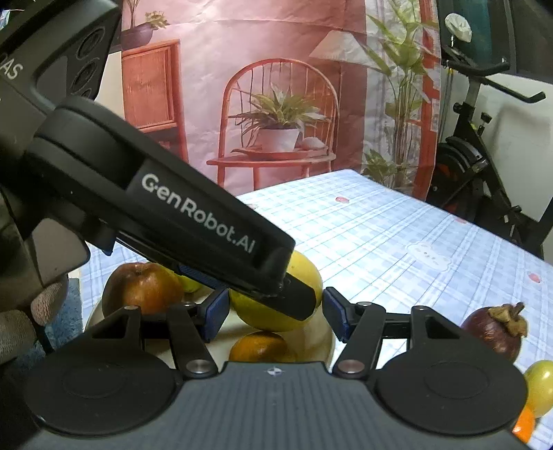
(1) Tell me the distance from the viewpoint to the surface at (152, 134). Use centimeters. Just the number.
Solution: 73.5
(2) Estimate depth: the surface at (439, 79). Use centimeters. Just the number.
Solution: 79.4
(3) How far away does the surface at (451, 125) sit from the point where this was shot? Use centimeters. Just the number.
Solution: 104.1
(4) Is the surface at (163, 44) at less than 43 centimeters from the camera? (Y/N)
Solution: N
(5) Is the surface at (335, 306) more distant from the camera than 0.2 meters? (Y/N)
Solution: N
